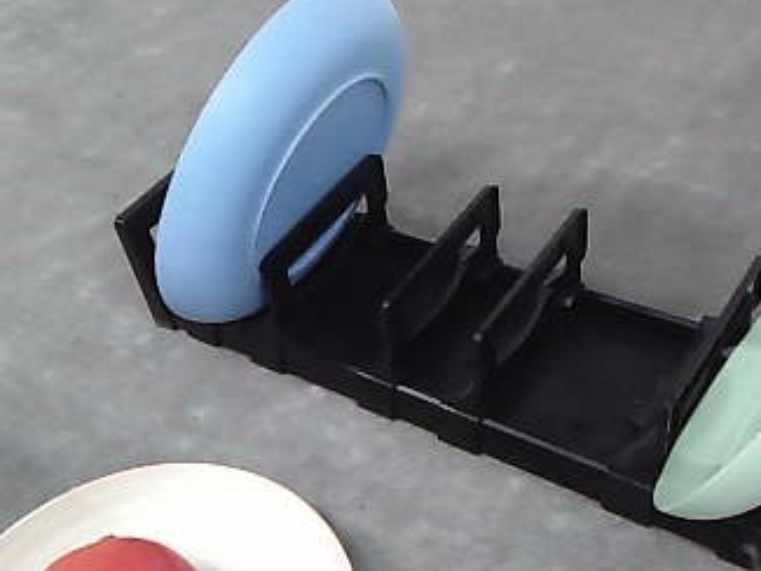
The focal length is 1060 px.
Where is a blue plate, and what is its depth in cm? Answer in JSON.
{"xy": [305, 101], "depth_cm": 48.8}
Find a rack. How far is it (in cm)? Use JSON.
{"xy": [546, 373], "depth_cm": 54.7}
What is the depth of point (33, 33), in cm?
94.1
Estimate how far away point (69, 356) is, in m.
0.631
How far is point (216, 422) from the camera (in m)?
0.573
